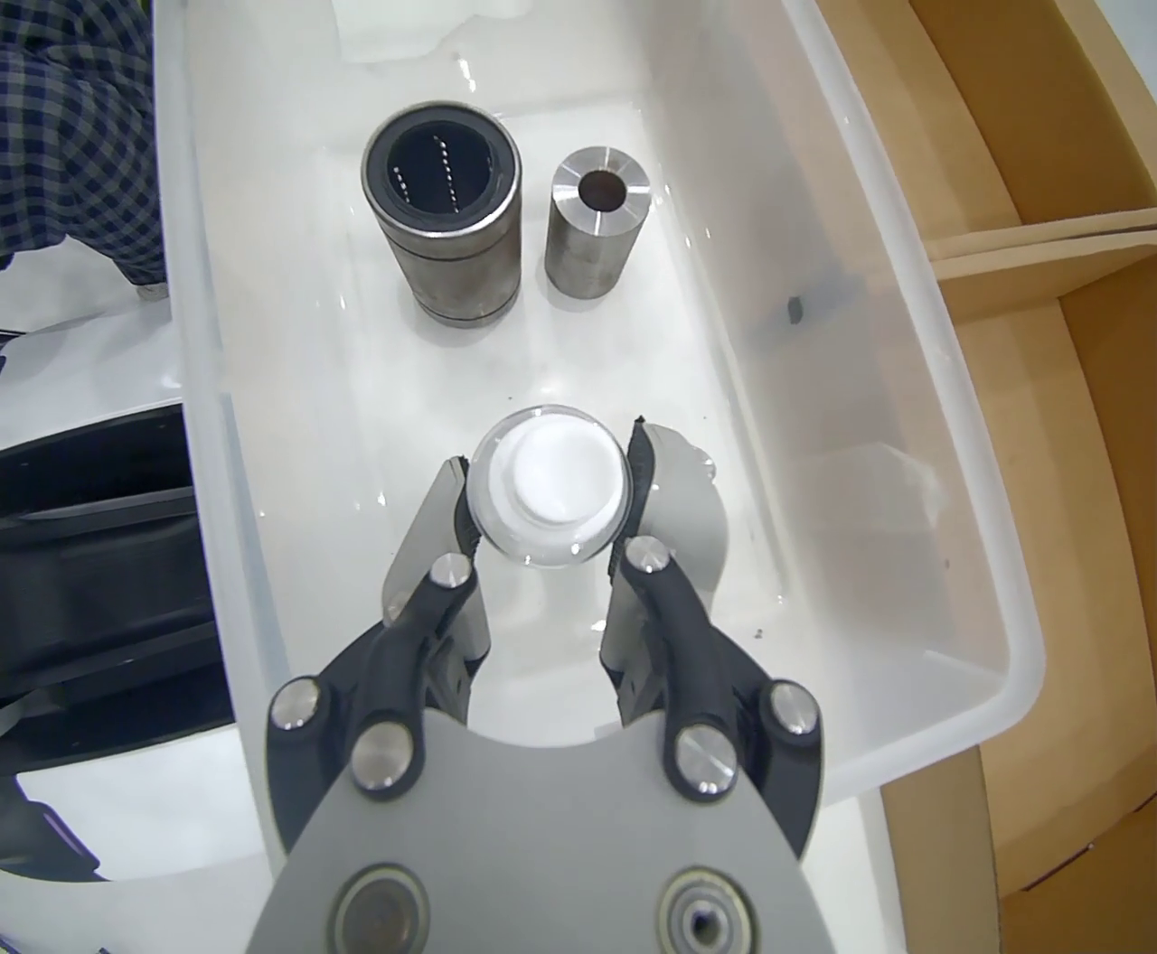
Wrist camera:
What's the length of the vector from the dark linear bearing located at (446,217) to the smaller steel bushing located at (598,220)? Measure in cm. I'd say 6 cm.
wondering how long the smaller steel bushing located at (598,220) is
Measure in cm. 6 cm end to end.
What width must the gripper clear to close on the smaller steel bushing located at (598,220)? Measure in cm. Just about 4 cm.
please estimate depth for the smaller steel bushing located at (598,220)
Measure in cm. It's 16 cm away.
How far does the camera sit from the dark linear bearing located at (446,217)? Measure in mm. I'd say 137 mm.
